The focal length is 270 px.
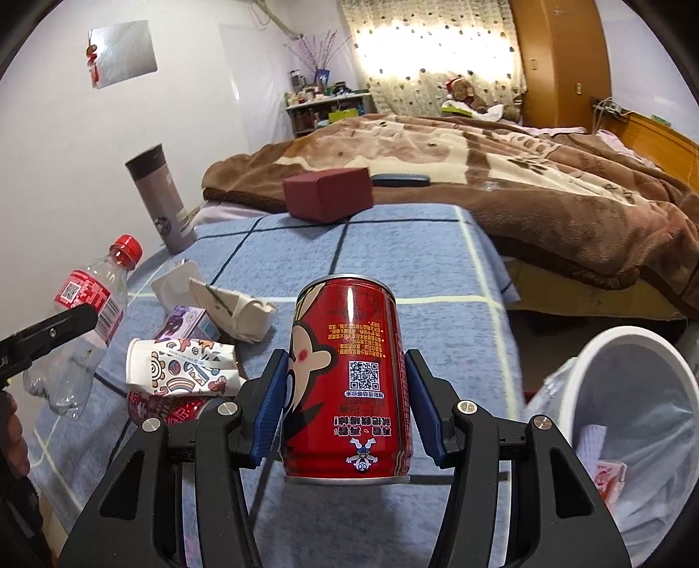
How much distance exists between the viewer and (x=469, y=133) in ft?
2.984

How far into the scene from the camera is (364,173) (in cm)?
37.7

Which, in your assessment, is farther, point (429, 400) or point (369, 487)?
point (369, 487)

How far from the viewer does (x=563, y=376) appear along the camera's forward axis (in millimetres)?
211

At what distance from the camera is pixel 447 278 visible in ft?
0.832

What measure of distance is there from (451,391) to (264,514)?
14.4 cm

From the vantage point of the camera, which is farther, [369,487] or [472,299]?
[472,299]

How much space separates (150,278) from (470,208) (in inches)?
23.45

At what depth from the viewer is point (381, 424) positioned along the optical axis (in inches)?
3.22

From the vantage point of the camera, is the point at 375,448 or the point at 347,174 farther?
the point at 347,174

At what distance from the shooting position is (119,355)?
0.814ft

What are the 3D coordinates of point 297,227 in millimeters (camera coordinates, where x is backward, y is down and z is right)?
(-393, -94, -68)

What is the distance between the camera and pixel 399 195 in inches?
21.47

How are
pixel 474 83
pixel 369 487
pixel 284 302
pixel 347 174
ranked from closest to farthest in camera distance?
pixel 369 487 < pixel 284 302 < pixel 347 174 < pixel 474 83

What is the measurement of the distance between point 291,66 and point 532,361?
2807 mm

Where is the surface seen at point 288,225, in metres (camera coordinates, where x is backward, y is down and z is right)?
(-0.403, -0.100, -0.083)

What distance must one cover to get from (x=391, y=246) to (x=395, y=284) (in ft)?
0.218

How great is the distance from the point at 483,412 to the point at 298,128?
8.430 feet

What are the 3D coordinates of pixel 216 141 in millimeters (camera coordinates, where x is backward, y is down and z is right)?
(-1334, -908, -772)

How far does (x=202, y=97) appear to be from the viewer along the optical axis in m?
1.124

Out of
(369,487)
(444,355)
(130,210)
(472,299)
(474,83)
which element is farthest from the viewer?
(474,83)

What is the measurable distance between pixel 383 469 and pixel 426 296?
188 millimetres

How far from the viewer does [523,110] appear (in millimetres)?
1577
